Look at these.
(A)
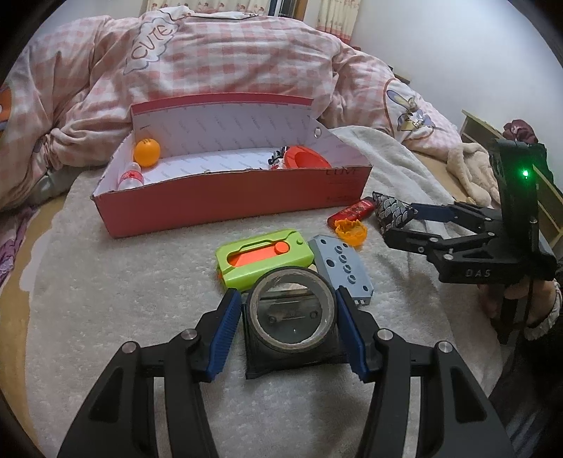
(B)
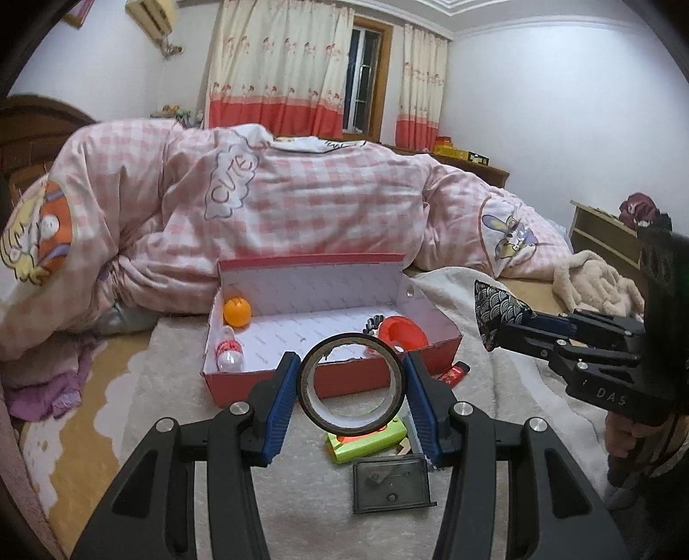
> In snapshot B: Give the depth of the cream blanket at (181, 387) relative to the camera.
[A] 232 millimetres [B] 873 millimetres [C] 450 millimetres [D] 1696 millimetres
[A]
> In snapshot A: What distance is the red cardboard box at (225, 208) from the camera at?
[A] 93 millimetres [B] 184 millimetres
[B]
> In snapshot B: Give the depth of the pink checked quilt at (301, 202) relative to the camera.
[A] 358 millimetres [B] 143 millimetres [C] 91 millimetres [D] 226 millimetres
[A]
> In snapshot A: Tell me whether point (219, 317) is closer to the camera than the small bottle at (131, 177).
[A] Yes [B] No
[A]
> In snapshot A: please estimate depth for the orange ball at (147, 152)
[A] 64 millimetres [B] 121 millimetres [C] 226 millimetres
[C]
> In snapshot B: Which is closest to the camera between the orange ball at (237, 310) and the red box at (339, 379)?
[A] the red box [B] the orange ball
[A]
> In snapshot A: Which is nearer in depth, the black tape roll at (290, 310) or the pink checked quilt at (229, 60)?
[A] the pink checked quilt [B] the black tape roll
[B]
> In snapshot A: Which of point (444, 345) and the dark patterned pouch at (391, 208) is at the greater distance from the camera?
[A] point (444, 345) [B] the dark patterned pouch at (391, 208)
[B]
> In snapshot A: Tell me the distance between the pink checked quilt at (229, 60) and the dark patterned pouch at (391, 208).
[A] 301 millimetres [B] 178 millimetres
[A]
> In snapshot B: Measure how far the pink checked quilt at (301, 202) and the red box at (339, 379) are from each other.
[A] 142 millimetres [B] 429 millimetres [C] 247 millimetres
[C]
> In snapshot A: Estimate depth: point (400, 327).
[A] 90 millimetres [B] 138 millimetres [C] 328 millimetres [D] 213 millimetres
[B]
